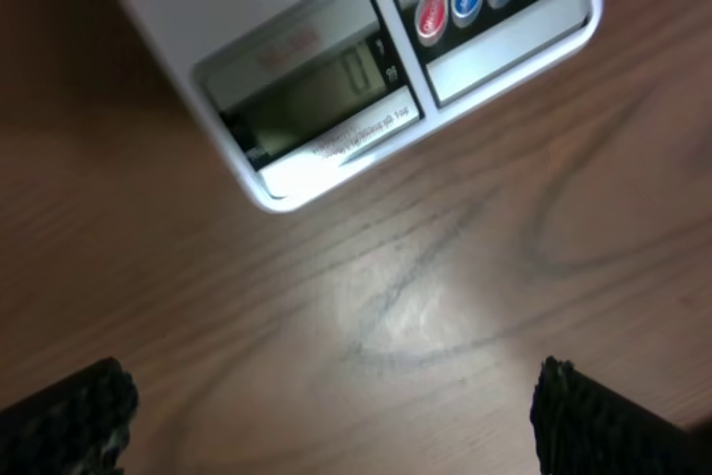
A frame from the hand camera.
left/right + up/down from the tool axis to the white digital kitchen scale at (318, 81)
left 0.6 centimetres, then up 5.5 centimetres
Tell me the along-axis distance from the gripper's tips to the white digital kitchen scale.
9.3 centimetres
